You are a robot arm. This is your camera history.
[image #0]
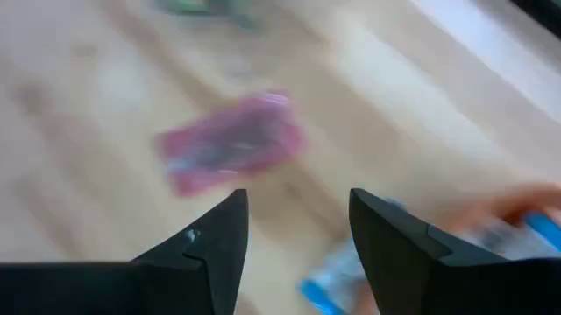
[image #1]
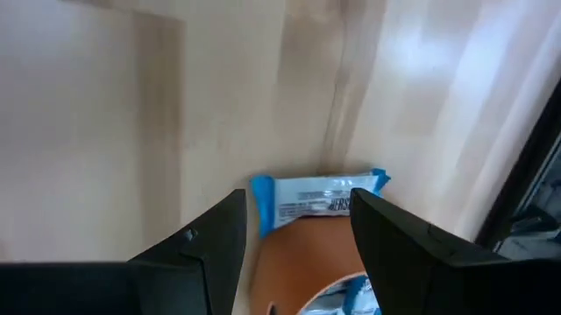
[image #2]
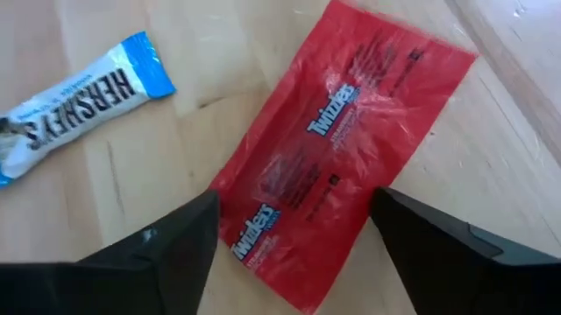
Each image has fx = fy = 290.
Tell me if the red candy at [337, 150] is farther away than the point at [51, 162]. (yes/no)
no
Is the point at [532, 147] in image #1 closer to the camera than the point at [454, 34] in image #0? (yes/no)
no
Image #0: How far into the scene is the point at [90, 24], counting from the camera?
roughly 254 mm
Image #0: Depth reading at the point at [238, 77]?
roughly 237 mm
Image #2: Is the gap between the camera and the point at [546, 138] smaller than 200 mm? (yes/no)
yes
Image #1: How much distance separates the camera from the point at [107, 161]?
roughly 126 mm
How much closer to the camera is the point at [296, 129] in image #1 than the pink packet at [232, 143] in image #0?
70 mm
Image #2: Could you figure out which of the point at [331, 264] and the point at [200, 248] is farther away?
the point at [331, 264]
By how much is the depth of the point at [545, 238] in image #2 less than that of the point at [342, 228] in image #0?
120 mm
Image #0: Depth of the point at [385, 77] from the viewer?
roughly 228 mm
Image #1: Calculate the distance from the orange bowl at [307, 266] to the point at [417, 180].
roughly 132 mm
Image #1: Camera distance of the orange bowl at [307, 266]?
roughly 146 mm
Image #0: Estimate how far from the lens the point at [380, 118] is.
roughly 225 mm
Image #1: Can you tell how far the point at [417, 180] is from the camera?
roughly 227 mm
